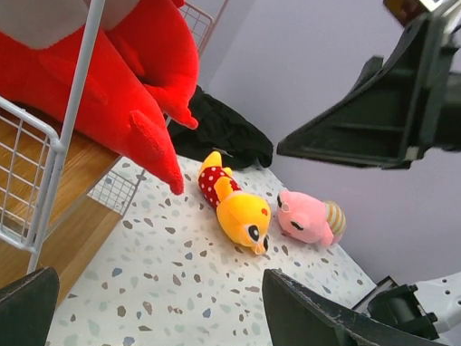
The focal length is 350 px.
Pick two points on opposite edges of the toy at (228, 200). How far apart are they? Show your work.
True size ≈ 18.8 cm
Opposite edges: (200, 170), (268, 241)
Apparent size = √((268 - 200)² + (241 - 170)²) = 98 px
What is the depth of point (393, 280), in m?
0.801
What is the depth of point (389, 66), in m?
0.246
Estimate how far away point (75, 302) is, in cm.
44.2
